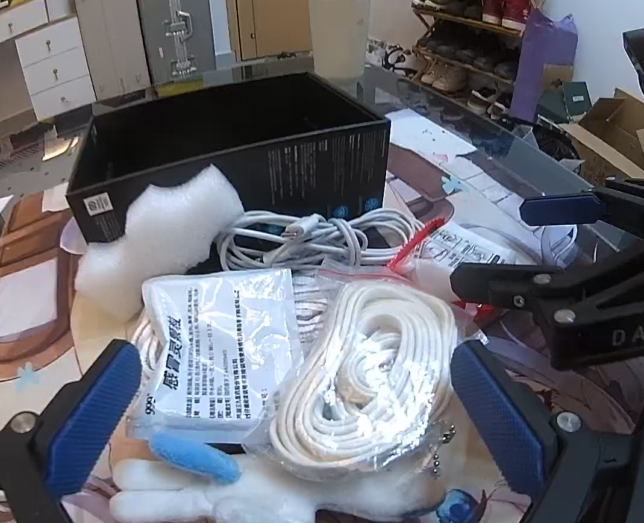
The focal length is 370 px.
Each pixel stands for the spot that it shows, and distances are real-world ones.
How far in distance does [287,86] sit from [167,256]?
0.595 ft

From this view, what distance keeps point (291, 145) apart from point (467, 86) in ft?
6.055

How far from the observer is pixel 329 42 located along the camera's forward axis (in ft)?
1.403

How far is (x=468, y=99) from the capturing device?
146.9cm

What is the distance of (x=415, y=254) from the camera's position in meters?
0.193

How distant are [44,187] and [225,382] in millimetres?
311

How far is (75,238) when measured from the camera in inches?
9.11

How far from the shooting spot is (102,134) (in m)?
0.225

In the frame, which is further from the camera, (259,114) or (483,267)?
(259,114)

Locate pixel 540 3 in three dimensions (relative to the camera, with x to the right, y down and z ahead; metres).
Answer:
(0.931, -1.027, 1.049)

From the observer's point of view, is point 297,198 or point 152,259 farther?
point 297,198

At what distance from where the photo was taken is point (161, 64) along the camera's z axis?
1503 mm

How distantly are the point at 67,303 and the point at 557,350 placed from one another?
24.7cm

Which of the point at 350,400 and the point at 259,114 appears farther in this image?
the point at 259,114

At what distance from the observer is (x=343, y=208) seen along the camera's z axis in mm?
222

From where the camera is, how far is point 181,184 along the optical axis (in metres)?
0.166

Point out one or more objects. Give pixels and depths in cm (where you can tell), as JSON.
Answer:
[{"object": "white printed sachet", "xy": [221, 352], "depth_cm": 14.3}, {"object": "blue ear", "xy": [197, 458], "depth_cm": 10.6}, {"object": "frosted cup", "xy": [338, 33], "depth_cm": 41.4}, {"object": "bagged white rope coil", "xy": [359, 376]}, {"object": "open black box", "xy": [233, 159], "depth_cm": 17.1}]

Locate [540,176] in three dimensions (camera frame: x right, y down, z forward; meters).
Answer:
(0.213, -0.078, 0.306)
